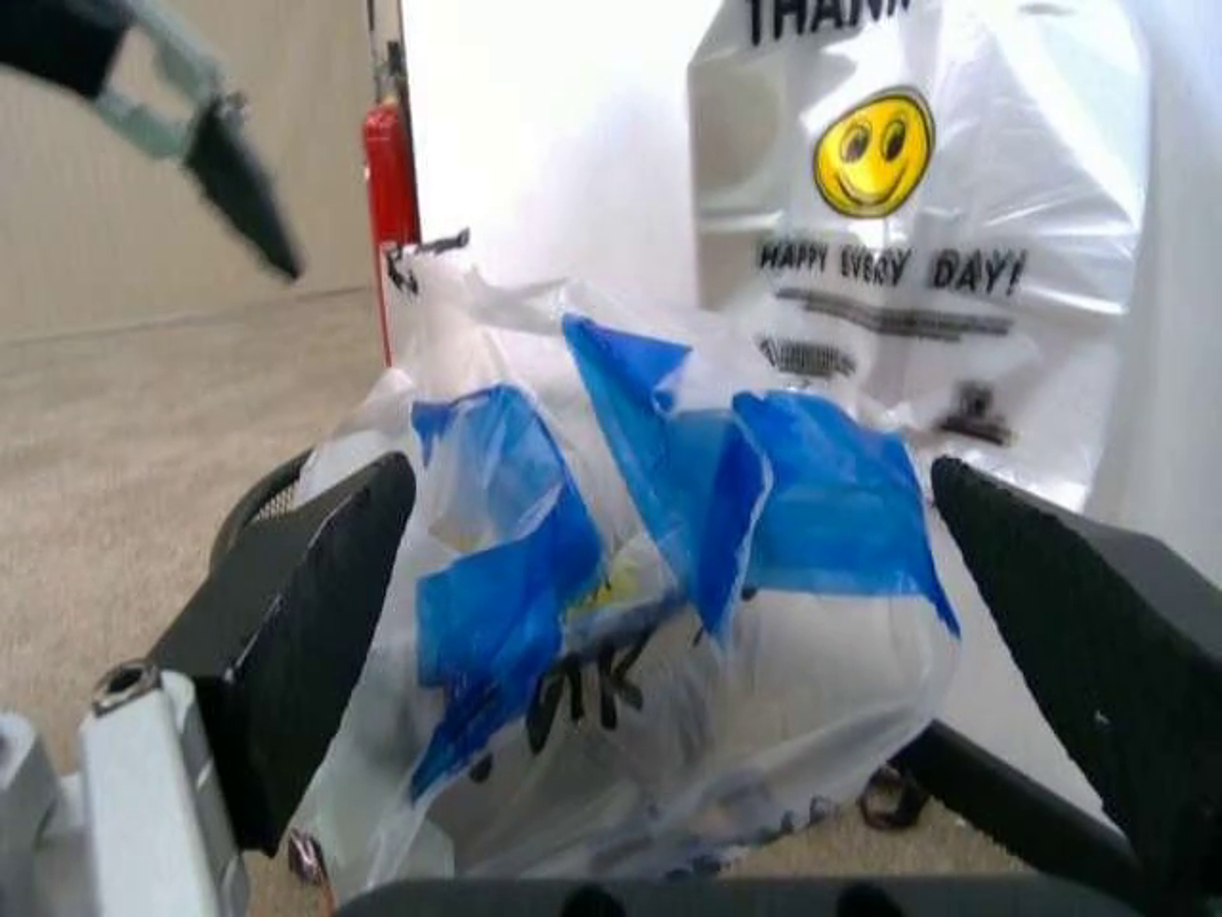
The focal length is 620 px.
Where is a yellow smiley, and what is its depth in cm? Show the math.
Position in the image: (871, 157)
Endpoints: (823, 197), (930, 117)
Size in pixels = √((930 - 823)² + (197 - 117)²) = 134 px
Actual size ≈ 8.9 cm
Distance from the camera = focal length · actual size / size in pixels = 620 · 8.9 / 134 = 41.2 cm
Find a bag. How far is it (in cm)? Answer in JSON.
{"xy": [923, 170], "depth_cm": 37.9}
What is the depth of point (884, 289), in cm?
41.5
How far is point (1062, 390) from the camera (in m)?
0.336
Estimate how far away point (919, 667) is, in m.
0.230
